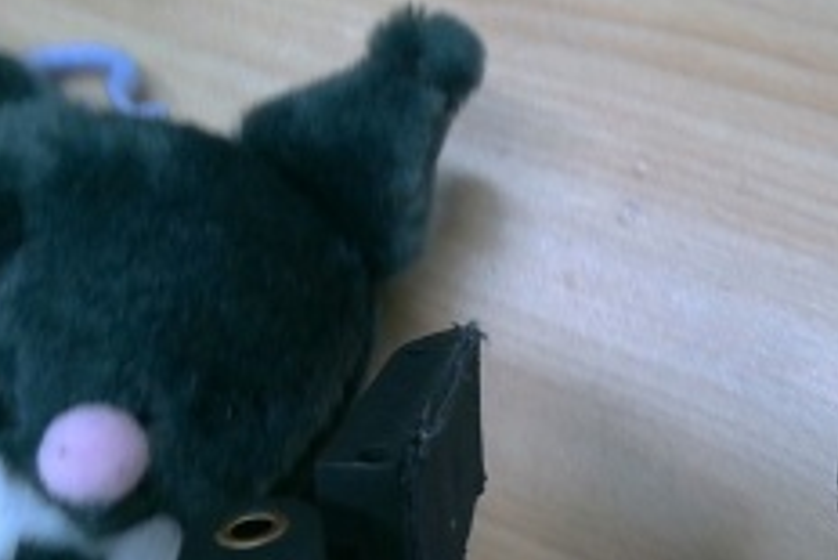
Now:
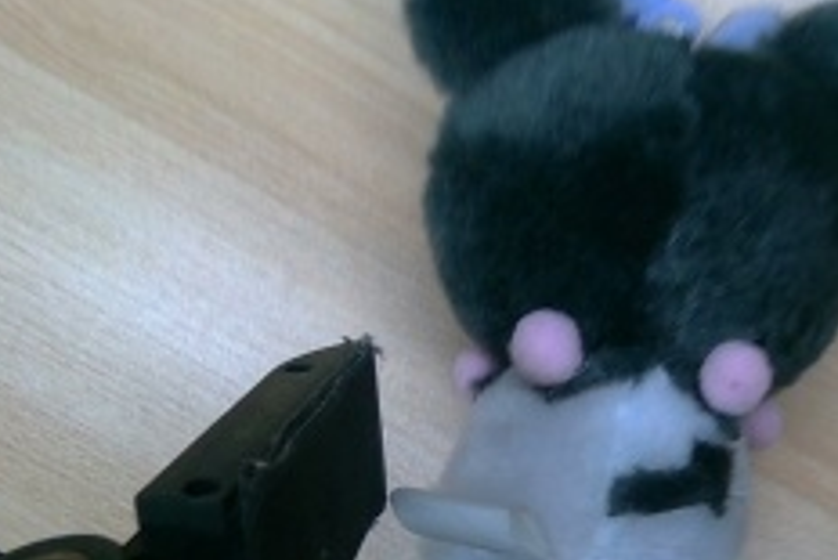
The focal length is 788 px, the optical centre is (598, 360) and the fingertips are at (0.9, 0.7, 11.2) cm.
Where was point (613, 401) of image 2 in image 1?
out of view
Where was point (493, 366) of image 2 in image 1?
out of view
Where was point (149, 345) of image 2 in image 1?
out of view
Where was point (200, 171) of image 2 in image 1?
out of view
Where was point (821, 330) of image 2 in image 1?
[267, 406]
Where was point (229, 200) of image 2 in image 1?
out of view
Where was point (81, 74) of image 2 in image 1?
out of view
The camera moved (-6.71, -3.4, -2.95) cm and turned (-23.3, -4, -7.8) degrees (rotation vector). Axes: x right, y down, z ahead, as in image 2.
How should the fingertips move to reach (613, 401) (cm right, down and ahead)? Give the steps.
Match in image 1: out of view, so can't triangulate
Depth ≈ 11.0 cm
Right of the camera = (x − centre x) × depth / focal length = (613 − 598) × 11.0 / 788 = 0.2 cm
Down from the camera = (y − centre y) × depth / focal length = (401 − 360) × 11.0 / 788 = 0.6 cm
Offset = (right, down, depth) − fingertips = (0.2, 0.6, 11.0) − (0.9, 0.7, 11.2) = (-0.7, -0.1, -0.2) cm
If I closed now, would that point be between the fingertips? yes
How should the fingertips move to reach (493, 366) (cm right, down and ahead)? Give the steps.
Match in image 1: out of view, so can't triangulate
Depth ≈ 12.1 cm
Right of the camera = (x − centre x) × depth / focal length = (493 − 598) × 12.1 / 788 = -1.6 cm
Down from the camera = (y − centre y) × depth / focal length = (366 − 360) × 12.1 / 788 = 0.1 cm
Offset = (right, down, depth) − fingertips = (-1.6, 0.1, 12.1) − (0.9, 0.7, 11.2) = (-2.5, -0.6, 0.9) cm
If I closed now, would that point be between the fingertips? maybe
